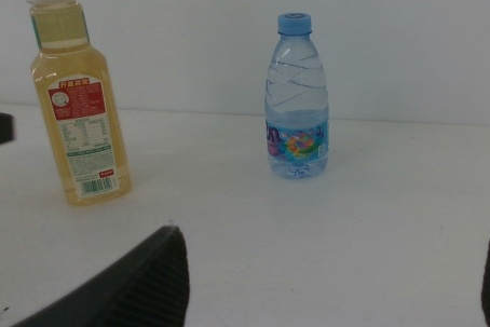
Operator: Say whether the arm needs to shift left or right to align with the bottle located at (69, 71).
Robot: left
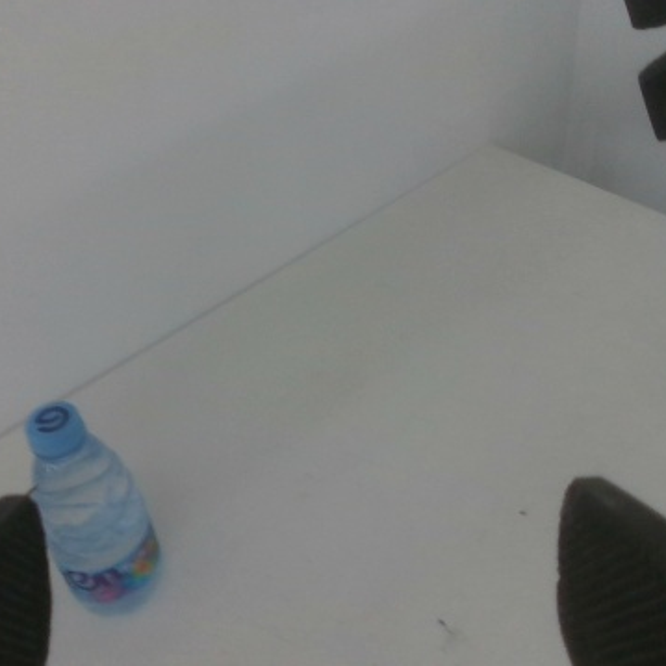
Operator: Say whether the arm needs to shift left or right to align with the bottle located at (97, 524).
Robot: left
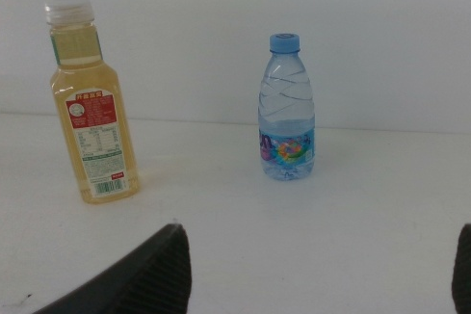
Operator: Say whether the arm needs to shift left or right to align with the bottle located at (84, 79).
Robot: left
